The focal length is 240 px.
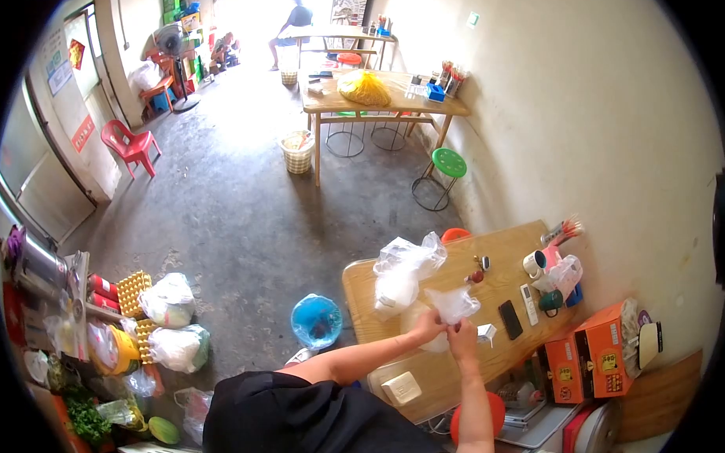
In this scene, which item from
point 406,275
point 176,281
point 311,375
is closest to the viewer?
point 311,375

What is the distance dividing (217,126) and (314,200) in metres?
1.34

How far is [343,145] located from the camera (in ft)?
6.69

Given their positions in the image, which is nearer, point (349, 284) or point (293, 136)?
point (349, 284)

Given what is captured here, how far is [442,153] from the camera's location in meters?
1.64

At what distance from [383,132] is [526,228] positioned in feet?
5.17

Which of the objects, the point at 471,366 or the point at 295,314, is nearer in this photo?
the point at 471,366

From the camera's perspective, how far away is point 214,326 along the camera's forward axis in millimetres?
1203

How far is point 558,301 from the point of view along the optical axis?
0.71 m

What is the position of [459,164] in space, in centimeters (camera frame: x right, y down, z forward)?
(69.9, -45.2, 161.4)

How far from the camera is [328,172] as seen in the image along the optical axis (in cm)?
194.7

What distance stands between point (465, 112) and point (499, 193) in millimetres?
658

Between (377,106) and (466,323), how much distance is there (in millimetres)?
1220

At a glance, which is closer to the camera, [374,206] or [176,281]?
[176,281]

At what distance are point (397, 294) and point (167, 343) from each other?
1202 millimetres

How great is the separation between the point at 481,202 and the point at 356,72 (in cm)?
124.5

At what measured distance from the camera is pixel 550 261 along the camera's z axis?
0.90m

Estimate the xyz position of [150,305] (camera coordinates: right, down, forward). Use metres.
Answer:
(-1.196, 0.444, 0.917)

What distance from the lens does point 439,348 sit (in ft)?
2.07

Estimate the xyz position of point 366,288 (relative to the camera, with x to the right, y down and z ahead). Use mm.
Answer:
(14, 207, 788)

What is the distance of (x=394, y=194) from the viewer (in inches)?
75.04

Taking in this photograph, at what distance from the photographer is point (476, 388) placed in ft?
1.29

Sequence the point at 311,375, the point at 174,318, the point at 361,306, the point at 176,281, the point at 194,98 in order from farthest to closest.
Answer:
1. the point at 194,98
2. the point at 176,281
3. the point at 174,318
4. the point at 361,306
5. the point at 311,375
